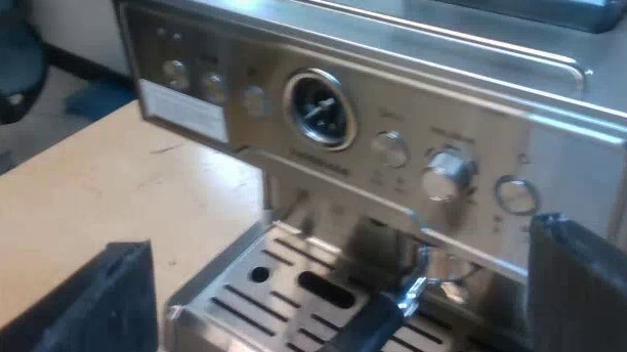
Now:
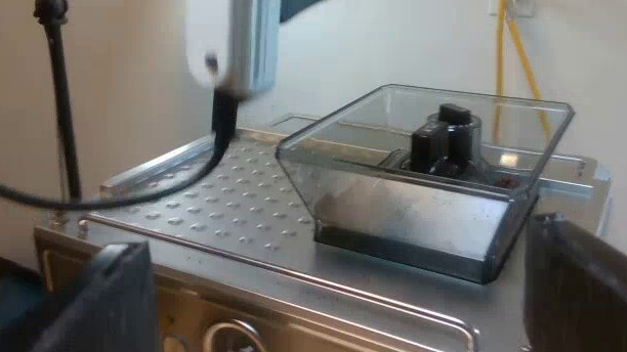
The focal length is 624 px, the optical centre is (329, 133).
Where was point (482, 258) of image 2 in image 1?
[600, 2]
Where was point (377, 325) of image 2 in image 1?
[472, 69]
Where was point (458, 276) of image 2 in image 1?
[569, 26]
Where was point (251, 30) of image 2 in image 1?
out of view
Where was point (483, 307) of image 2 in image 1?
[597, 55]
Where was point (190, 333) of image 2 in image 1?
[269, 85]
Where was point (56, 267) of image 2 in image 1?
[135, 20]
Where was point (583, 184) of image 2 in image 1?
out of view
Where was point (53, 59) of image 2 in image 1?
out of view
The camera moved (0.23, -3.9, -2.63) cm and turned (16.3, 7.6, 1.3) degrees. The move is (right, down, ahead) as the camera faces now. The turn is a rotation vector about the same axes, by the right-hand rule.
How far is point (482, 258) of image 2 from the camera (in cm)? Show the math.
Match in image 1: (600, 2)
Lens distortion: small
With the camera's turn undone = (600, 2) rotated by (-16.3, -7.6, -1.3) degrees = (501, 179)
Parallax in y = 179 − 258 = -79 px
Pixels from centre = 179 − 133 = 46 px
Depth = (focal length × move down − pixels from centre × move ahead) ÷ parallax = (624 × (-3.9) − 46 × (-2.63)) ÷ (-79) = (-2433.6 − (-120.98)) ÷ (-79) = -2312.62 ÷ (-79) = 29.3 cm
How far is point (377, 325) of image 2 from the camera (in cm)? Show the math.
Match in image 1: (472, 69)
Lens distortion: small
With the camera's turn undone = (472, 69) rotated by (-16.3, -7.6, -1.3) degrees = (388, 245)
Parallax in y = 245 − 325 = -80 px
Pixels from centre = 245 − 133 = 112 px
Depth = (focal length × move down − pixels from centre × move ahead) ÷ parallax = (624 × (-3.9) − 112 × (-2.63)) ÷ (-80) = (-2433.6 − (-294.56)) ÷ (-80) = -2139.04 ÷ (-80) = 26.7 cm
